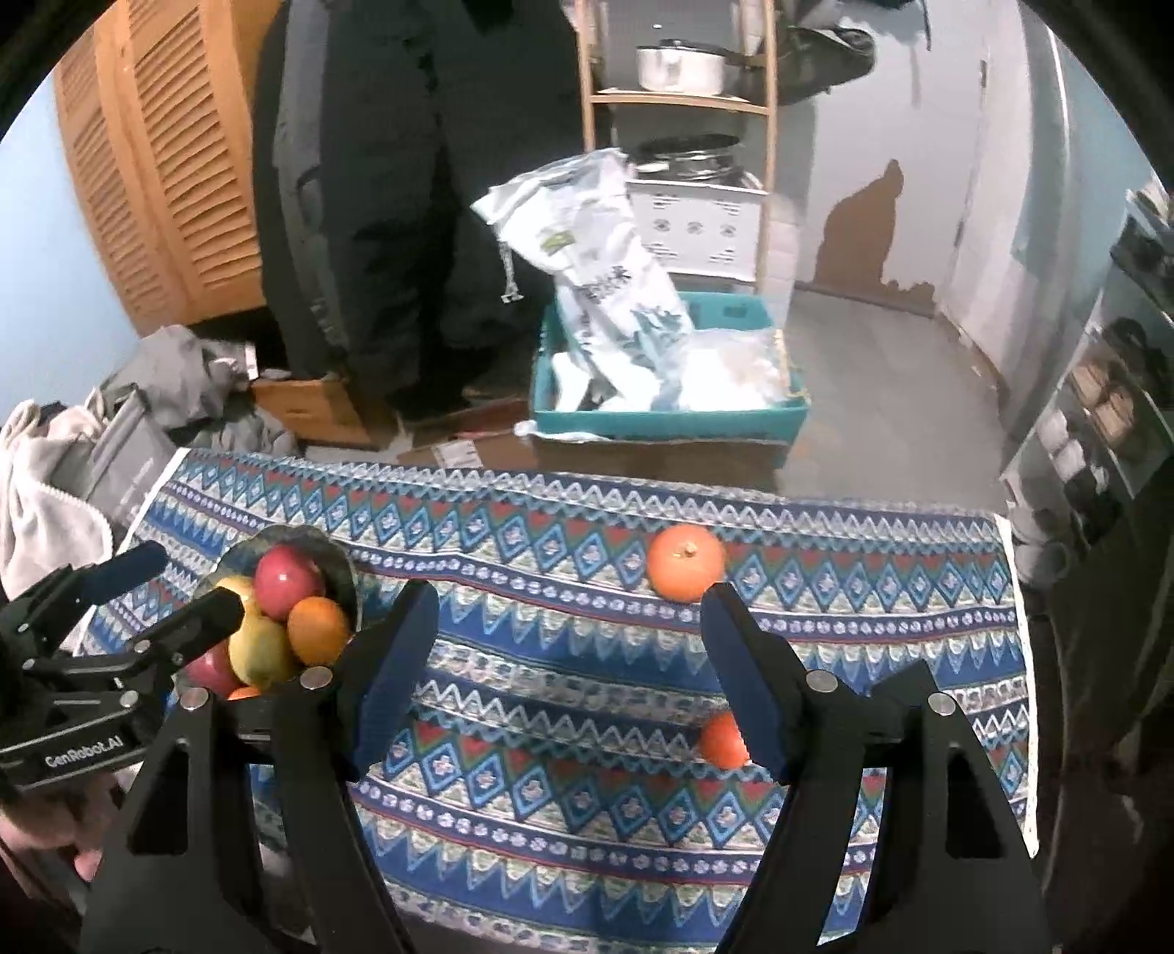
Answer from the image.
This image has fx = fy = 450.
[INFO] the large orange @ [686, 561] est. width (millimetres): 63
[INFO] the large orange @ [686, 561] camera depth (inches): 13
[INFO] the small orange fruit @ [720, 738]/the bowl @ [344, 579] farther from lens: bowl
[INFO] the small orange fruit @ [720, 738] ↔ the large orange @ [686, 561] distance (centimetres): 14
